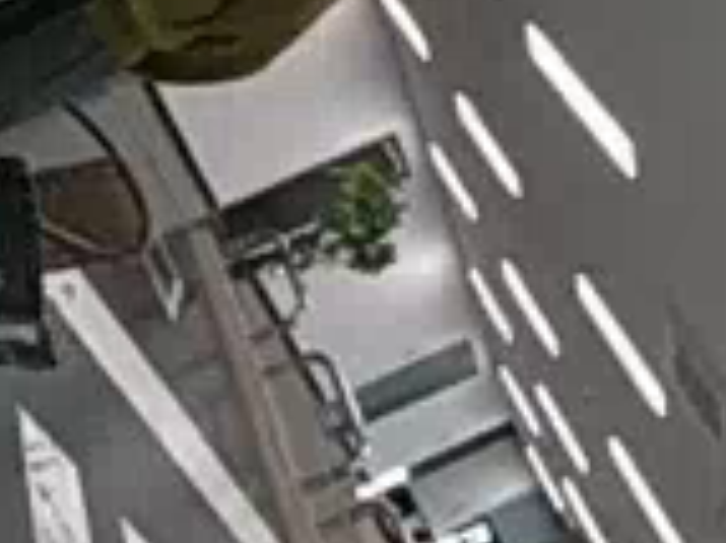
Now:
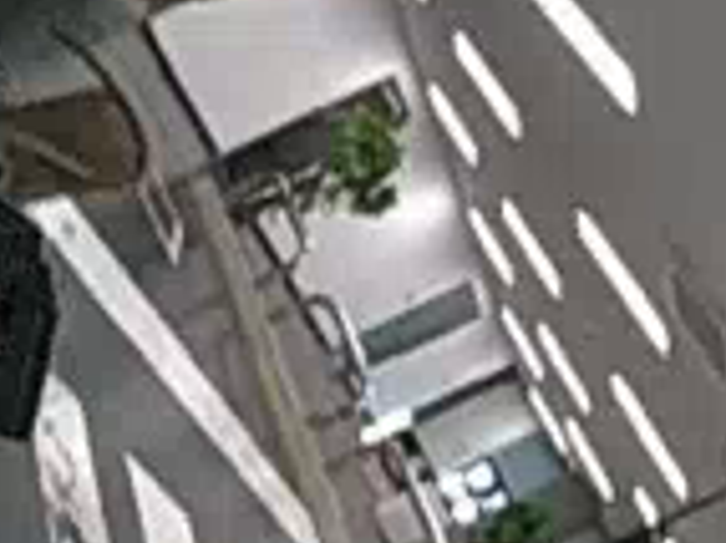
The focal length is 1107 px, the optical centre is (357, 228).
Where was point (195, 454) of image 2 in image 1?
[190, 514]
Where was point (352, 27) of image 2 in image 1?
[354, 85]
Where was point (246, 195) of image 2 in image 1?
[244, 250]
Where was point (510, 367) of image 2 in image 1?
[507, 424]
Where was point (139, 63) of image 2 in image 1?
[144, 125]
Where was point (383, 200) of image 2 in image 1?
[381, 257]
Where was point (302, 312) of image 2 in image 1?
[299, 368]
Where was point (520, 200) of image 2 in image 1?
[519, 261]
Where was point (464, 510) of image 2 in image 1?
out of view
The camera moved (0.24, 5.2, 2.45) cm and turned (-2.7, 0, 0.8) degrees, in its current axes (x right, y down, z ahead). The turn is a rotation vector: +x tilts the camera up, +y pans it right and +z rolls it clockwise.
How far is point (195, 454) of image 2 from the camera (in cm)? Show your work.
Match in image 1: (190, 514)
Lens distortion: small
With the camera's turn undone = (190, 514) rotated by (2.7, 0, -0.8) degrees = (195, 461)
Disparity in y = 461 - 454 = 7 px, too small to triangulate
Depth by eye ~ 492.3 cm
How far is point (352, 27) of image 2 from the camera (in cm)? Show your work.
Match in image 1: (354, 85)
Lens distortion: small
With the camera's turn undone = (354, 85) rotated by (2.7, 0, -0.8) degrees = (352, 32)
Disparity in y = 32 - 27 = 5 px, too small to triangulate
Depth by eye ~ 815.6 cm
